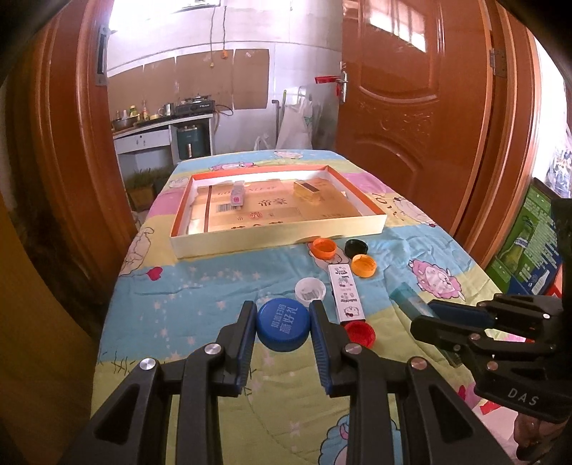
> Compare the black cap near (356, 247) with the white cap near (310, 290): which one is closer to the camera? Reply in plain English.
The white cap is in front.
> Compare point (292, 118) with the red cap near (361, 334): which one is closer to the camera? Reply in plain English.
The red cap near (361, 334) is in front.
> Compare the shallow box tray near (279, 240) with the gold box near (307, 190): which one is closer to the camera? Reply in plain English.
The shallow box tray is in front.
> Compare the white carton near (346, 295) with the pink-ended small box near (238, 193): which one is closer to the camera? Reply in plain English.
The white carton is in front.
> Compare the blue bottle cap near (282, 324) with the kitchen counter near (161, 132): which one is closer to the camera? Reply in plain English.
The blue bottle cap is in front.
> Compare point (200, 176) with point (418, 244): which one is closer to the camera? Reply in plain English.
Point (418, 244) is in front.
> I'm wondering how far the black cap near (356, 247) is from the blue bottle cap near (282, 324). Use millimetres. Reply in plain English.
That's roughly 193 millimetres.
